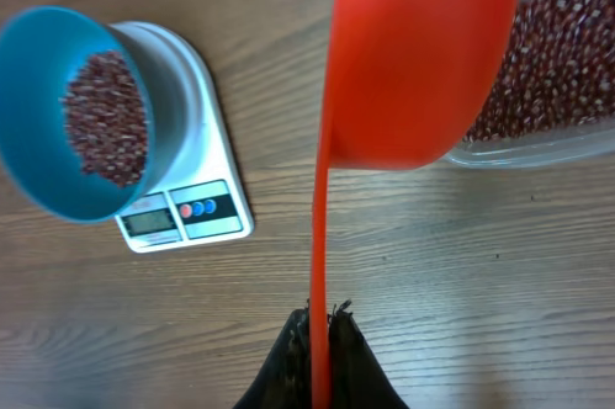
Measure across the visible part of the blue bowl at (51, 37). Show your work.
Physical size ≈ 16.5 cm
Edge pixels: (29, 9), (108, 218)
Size in pixels = √((108 − 29)² + (218 − 9)²) = 223 px
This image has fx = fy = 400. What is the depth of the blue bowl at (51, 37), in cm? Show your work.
Depth = focal length × physical size / size in pixels = 400 × 16.5 / 223 = 29.6 cm
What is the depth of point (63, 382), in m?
0.544
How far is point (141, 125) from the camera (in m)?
0.348
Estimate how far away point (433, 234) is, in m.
0.353
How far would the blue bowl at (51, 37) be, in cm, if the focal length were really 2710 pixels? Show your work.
Depth = focal length × physical size / size in pixels = 2710 × 16.5 / 223 = 200.5 cm
